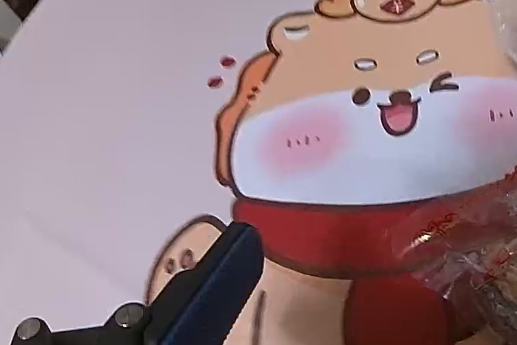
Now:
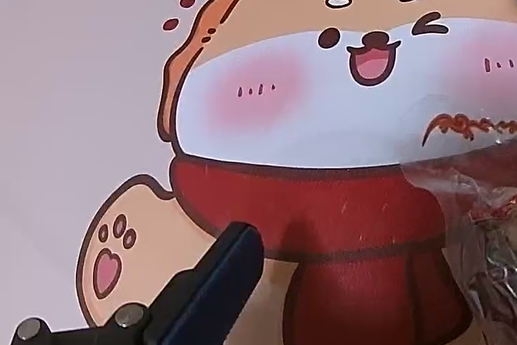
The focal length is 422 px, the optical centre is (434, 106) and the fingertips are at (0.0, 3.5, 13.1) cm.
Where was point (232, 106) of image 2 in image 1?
[283, 155]
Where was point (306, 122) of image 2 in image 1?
[349, 167]
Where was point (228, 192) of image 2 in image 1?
[287, 226]
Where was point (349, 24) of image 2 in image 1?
[376, 84]
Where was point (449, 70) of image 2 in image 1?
[462, 121]
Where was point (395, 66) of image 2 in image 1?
[418, 118]
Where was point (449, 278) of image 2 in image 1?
[471, 284]
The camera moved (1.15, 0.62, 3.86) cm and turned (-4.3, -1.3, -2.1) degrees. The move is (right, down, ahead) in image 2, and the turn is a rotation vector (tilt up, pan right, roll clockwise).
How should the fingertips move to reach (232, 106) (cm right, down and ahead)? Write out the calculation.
In image 1: (283, 155)
Lens distortion: too large to triangulate
Depth ≈ 14.9 cm
Right of the camera ≈ -7.8 cm
Down from the camera ≈ 0.0 cm
Offset = (right, down, depth) - fingertips = (-7.8, 0.0, 14.9) - (0.0, 3.5, 13.1) = (-7.8, -3.5, 1.8) cm
Would closing now pinch that exact spot? no
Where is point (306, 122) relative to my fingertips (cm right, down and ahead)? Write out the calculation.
In image 1: (349, 167)
Lens distortion: small
With the camera's turn undone = (349, 167) rotated by (4.3, 1.3, 2.1) degrees = (358, 132)
Disparity in x = 358 - 306 = 52 px
Pixels from centre = 358 - 434 = -76 px
Depth = (focal length * move right - pixels from centre * move ahead) / disparity = (422 * 1.15 - (-76) * 3.86) / 52 = (485.3 - (-293.36)) / 52 = 778.66 / 52 = 15.0 cm
Right of the camera ≈ -4.7 cm
Down from the camera ≈ 0.6 cm
Offset = (right, down, depth) - fingertips = (-4.7, 0.6, 15.0) - (0.0, 3.5, 13.1) = (-4.7, -2.9, 1.9) cm
Would closing now pinch that exact spot? no
